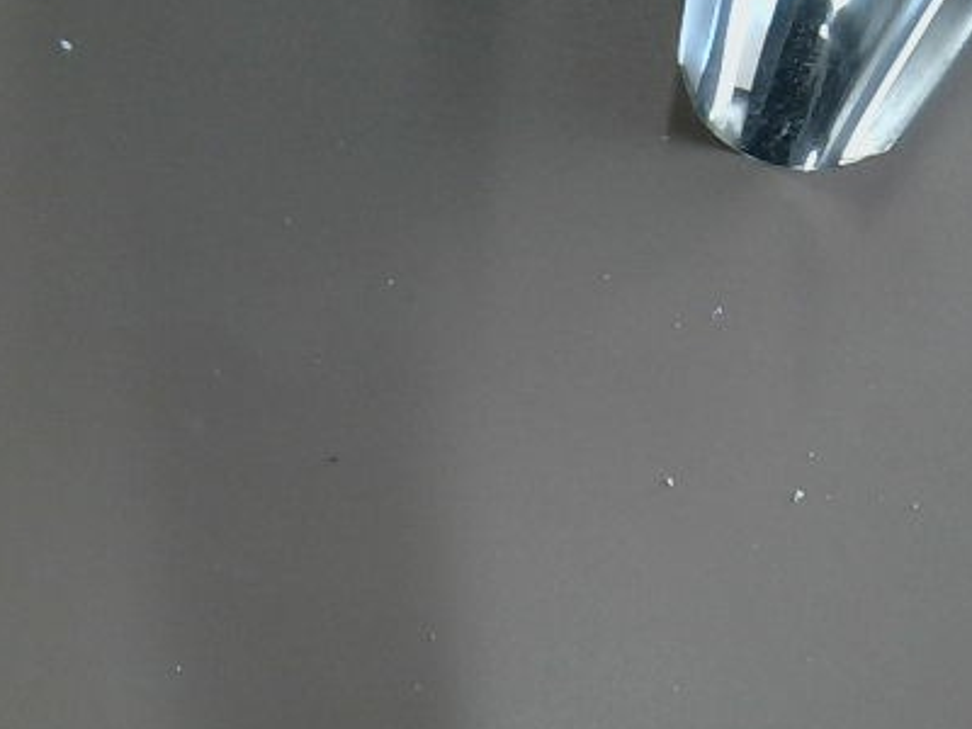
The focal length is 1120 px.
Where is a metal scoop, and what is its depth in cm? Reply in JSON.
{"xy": [841, 32], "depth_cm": 31.8}
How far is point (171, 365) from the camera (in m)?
0.353
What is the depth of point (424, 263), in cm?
34.8
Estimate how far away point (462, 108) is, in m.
0.341
